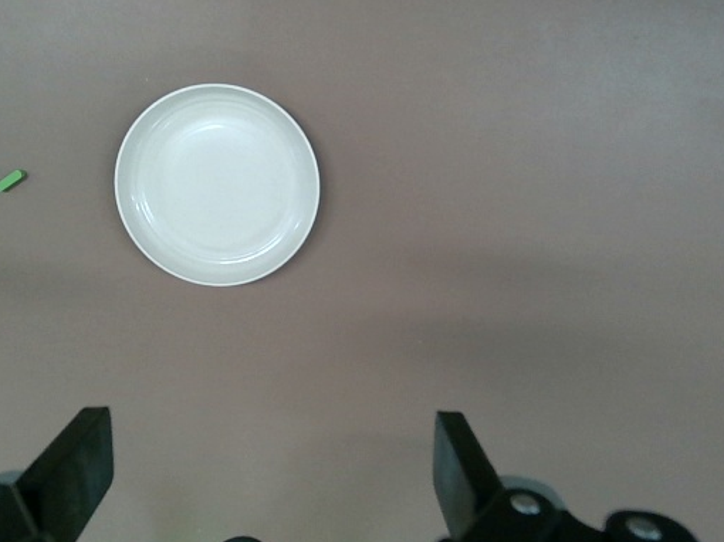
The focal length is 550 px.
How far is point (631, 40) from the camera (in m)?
0.53
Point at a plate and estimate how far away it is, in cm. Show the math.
Pixel: (217, 178)
Edges: (115, 185), (318, 185)
Size in the image = 318 - 115 = 203 px
Actual size ≈ 19.8 cm
Distance = focal length × actual size / size in the image = 550 × 19.8 / 203 = 53.6 cm
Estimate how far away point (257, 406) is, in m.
0.61
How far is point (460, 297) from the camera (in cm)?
58.4
